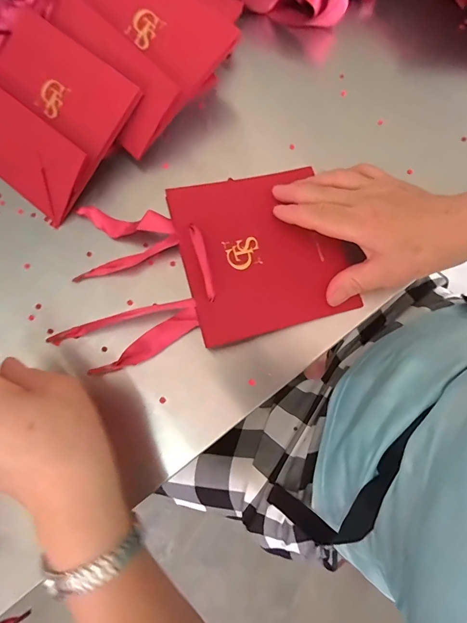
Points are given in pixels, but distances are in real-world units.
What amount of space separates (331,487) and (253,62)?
481mm

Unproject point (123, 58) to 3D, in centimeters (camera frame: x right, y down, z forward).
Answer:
(-9.5, -21.9, 29.5)

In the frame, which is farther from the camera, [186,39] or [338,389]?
[338,389]

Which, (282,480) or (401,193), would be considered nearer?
(401,193)

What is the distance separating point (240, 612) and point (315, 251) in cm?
109.1

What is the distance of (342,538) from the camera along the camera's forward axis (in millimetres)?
337

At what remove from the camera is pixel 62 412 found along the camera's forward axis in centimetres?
19.8

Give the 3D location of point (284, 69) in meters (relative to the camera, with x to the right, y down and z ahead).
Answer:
(0.058, -0.277, 0.390)

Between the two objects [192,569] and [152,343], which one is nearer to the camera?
[152,343]

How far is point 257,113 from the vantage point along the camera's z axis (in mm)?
417

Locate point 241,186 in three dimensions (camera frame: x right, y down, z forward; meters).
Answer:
(0.008, -0.113, 0.308)

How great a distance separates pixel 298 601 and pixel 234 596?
212 mm

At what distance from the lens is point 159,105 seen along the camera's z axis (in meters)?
0.30

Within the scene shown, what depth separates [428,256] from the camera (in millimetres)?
252

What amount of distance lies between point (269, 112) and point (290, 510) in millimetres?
478

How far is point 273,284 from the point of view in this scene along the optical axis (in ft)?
0.96

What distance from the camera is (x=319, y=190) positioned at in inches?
11.26

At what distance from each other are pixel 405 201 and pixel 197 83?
20.1 centimetres

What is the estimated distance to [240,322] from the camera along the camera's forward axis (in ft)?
0.91

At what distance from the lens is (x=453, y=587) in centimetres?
18.9

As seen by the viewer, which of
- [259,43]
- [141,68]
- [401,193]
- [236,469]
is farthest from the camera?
[236,469]

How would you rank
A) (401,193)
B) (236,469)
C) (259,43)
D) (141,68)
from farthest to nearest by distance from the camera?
(236,469)
(259,43)
(141,68)
(401,193)

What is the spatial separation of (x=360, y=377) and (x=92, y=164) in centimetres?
33.5
